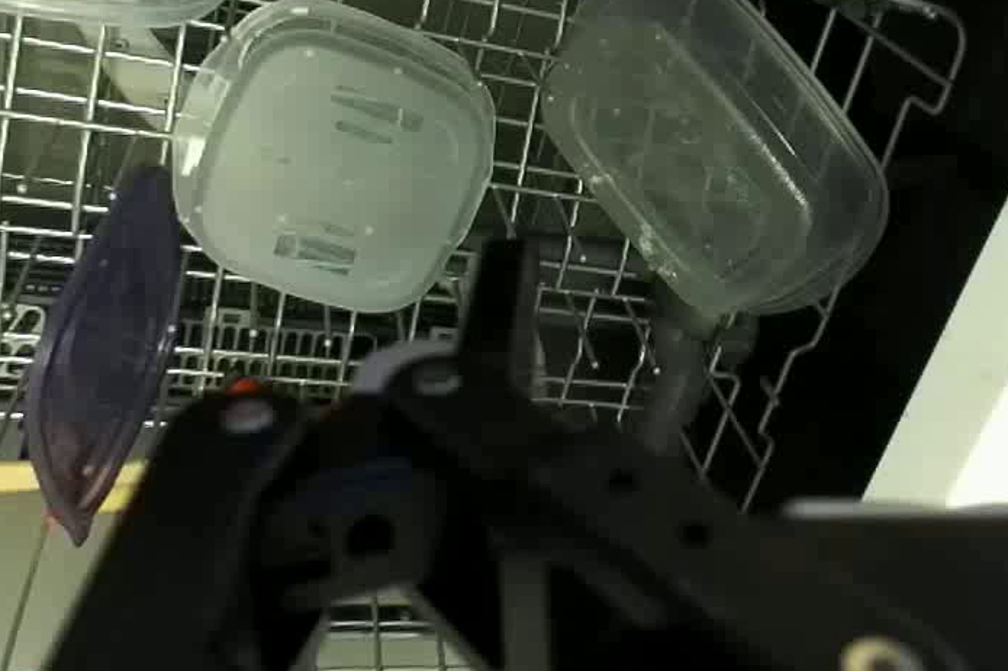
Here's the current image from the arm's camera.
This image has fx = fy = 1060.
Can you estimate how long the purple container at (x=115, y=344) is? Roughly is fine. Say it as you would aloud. seventeen centimetres
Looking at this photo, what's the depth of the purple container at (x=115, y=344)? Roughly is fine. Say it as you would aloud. fifty-two centimetres
